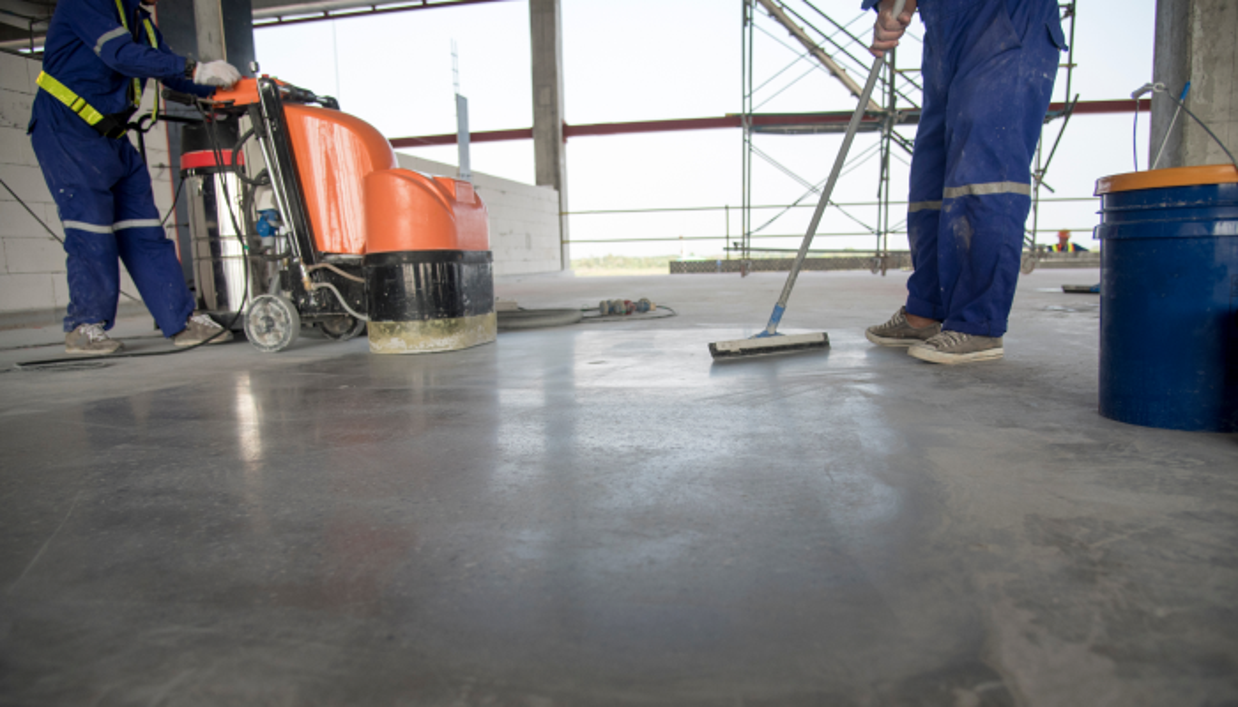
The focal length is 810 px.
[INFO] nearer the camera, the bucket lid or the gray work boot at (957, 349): the bucket lid
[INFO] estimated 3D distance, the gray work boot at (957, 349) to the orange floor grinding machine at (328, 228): 2.11 m
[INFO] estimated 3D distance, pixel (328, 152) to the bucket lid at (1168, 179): 2.45 m
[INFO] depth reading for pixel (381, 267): 2.71 m
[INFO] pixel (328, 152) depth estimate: 2.82 m
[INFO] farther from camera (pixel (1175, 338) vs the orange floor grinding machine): the orange floor grinding machine
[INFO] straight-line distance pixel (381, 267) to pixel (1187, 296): 2.22 m
